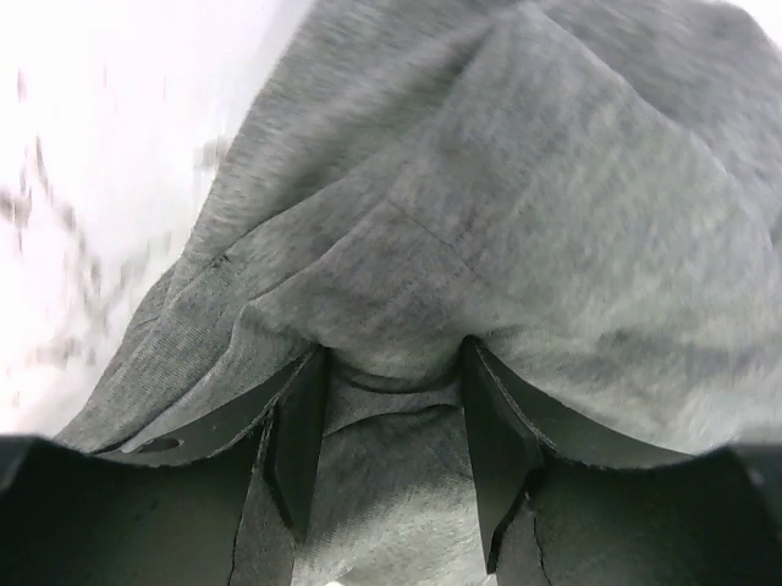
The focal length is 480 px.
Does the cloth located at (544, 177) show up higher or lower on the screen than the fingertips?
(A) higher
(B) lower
(A) higher
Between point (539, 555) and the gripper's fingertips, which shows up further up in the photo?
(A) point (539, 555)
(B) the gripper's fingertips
(B) the gripper's fingertips
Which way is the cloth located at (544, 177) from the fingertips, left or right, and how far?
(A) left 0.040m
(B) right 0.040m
(B) right 0.040m
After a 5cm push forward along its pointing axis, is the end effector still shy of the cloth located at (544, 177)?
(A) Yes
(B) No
(B) No
